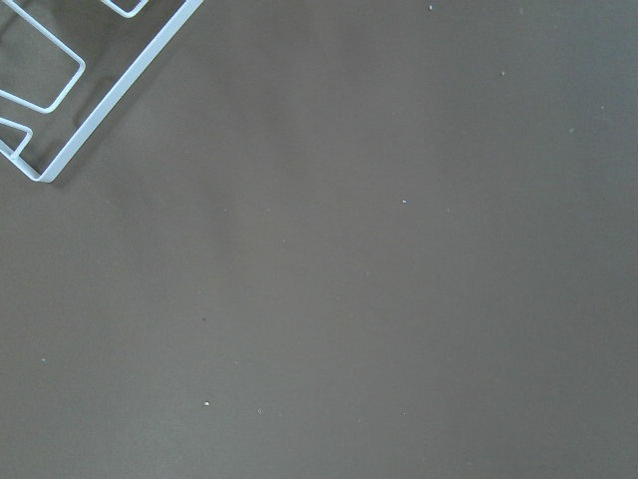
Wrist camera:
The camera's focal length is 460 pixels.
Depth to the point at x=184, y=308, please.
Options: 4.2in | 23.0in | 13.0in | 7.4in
13.0in
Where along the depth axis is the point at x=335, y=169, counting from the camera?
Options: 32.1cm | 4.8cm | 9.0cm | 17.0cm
32.1cm
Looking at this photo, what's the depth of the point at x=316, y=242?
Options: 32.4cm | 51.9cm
32.4cm
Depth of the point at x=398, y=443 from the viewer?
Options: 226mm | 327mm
327mm
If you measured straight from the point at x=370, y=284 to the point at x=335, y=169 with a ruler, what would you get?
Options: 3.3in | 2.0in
3.3in
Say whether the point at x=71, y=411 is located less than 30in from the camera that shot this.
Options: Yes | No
Yes
